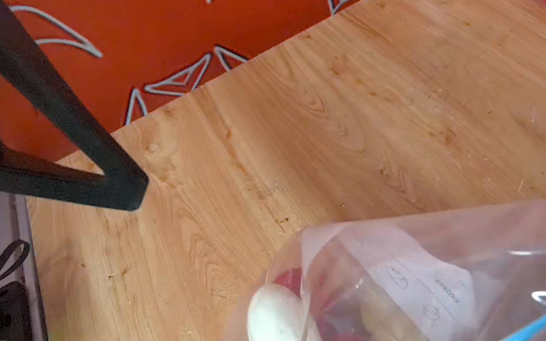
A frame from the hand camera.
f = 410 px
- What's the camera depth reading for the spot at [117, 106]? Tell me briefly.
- Close to 65.2 cm.
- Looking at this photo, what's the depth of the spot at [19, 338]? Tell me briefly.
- Approximately 42.5 cm.
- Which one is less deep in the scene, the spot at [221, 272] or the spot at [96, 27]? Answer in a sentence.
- That's the spot at [221, 272].
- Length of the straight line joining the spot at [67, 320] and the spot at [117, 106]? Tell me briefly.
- Around 31.7 cm, point to point.
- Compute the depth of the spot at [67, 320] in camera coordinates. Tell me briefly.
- 43.2 cm or so.
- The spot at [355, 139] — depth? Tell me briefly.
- 48.5 cm, roughly.
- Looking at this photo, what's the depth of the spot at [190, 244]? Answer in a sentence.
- Its depth is about 45.2 cm.
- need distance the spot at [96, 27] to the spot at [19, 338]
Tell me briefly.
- Around 36.2 cm.
